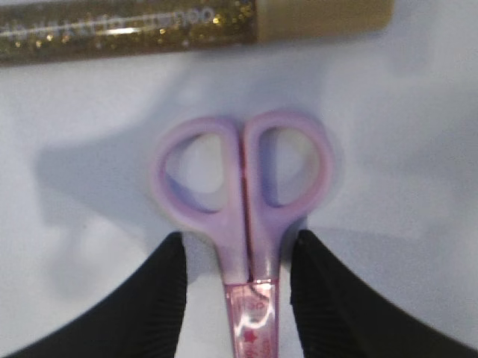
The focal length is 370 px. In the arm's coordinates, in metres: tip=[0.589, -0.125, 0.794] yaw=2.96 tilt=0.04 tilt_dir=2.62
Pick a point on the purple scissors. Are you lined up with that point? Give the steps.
Purple scissors: at (243, 187)
Spot straight below the gripper: (236, 241)
Error right in the picture ~ 0.002 m
Error up in the picture ~ 0.022 m
Picture right, in the arm's axes = (cos(yaw), sin(yaw)) = (cos(2.96), sin(2.96)) = (-0.984, 0.181)
Picture up, in the arm's axes = (-sin(yaw), cos(yaw)) = (-0.181, -0.984)
Move = error right * picture right + error up * picture up = 0.002 * (-0.984, 0.181) + 0.022 * (-0.181, -0.984) = (-0.006, -0.021) m
Goal = tip + move = (0.589, -0.125) + (-0.006, -0.021) = (0.583, -0.146) m
Distance to move = sqrt((-0.006)**2 + (-0.021)**2) = 0.022 m
Lined up (within 0.02 m)? 0.022 >= 0.02, so no
